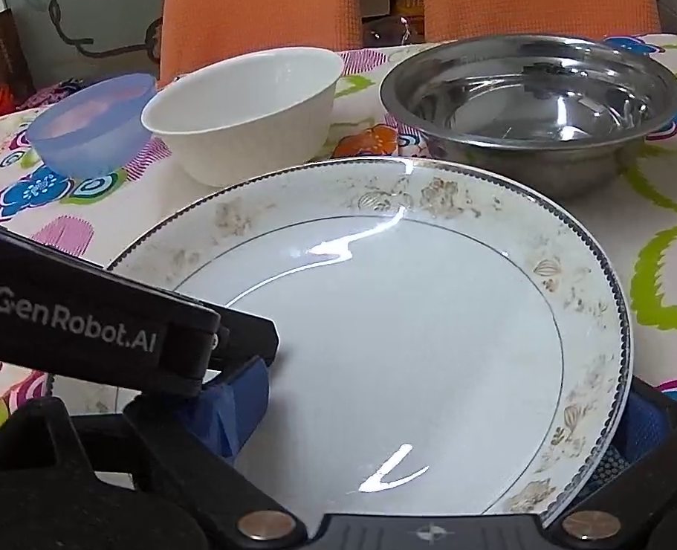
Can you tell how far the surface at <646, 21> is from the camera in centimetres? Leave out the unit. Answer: 71.2
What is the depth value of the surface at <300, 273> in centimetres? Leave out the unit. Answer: 20.0
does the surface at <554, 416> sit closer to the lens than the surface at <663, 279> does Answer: Yep
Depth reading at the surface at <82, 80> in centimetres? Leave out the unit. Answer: 157.0
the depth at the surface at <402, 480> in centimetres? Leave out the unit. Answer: 13.4
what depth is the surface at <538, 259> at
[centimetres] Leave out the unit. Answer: 16.5
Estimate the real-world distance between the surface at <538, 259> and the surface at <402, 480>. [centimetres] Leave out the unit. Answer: 8.0
